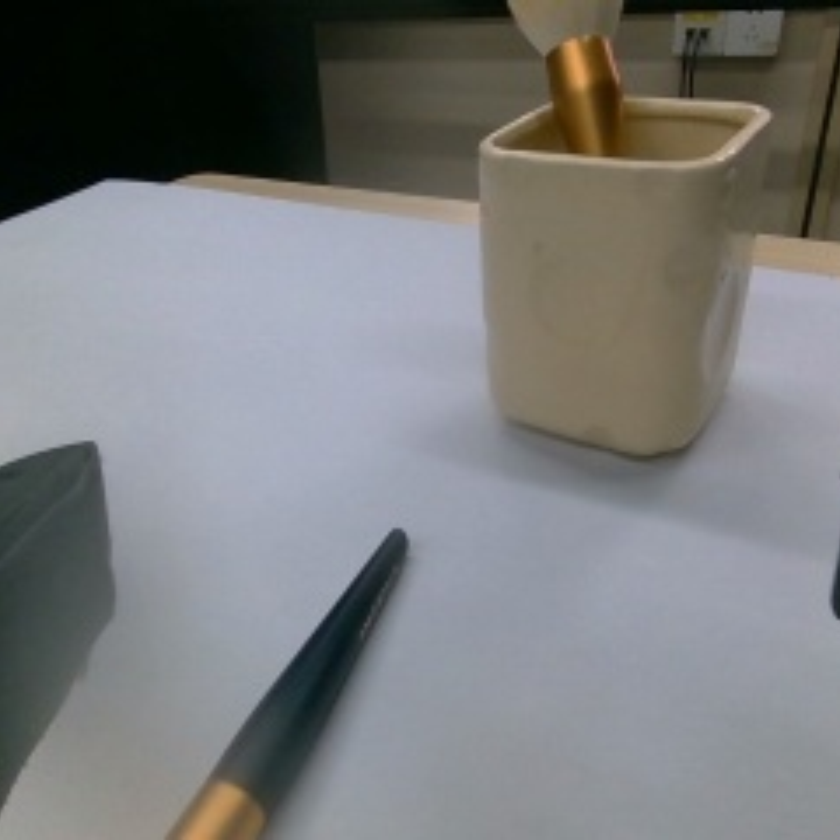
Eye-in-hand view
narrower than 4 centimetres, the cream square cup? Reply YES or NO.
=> NO
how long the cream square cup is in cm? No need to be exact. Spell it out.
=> Thirteen centimetres
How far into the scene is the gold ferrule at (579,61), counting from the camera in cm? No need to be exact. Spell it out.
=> Twenty-seven centimetres
